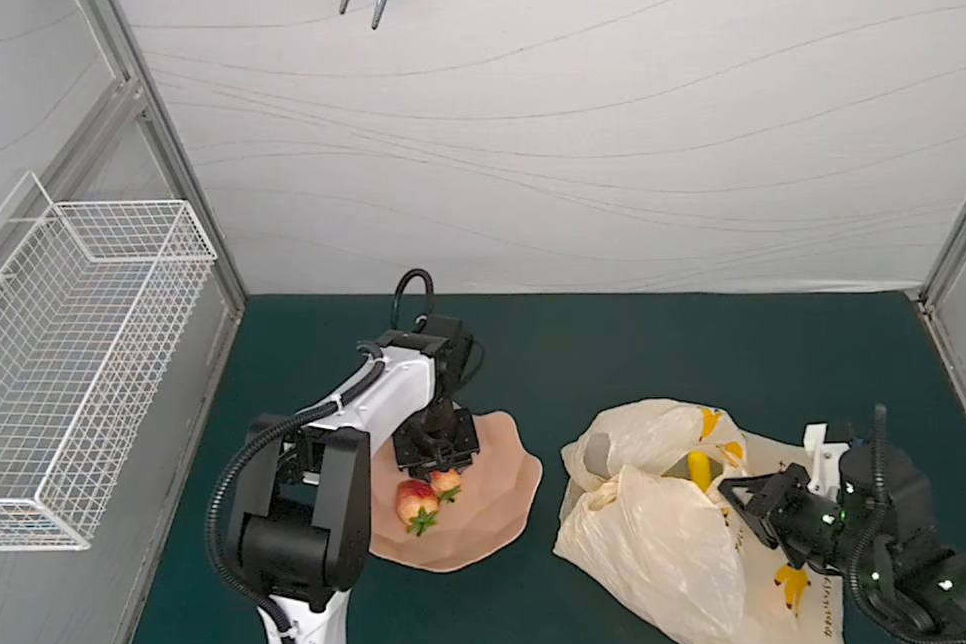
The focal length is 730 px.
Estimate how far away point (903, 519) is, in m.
0.587
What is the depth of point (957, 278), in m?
1.227
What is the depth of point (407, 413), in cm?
70.8
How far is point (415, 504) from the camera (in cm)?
93.9
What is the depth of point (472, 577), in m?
0.871
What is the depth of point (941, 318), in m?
1.289
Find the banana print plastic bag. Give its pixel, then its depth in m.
(647, 508), 0.764 m
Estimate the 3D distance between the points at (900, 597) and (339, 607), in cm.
45.4
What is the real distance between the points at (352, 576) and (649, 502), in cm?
32.0
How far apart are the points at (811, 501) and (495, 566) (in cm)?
38.3
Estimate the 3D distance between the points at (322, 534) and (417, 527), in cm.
40.1
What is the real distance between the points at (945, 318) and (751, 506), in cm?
79.9
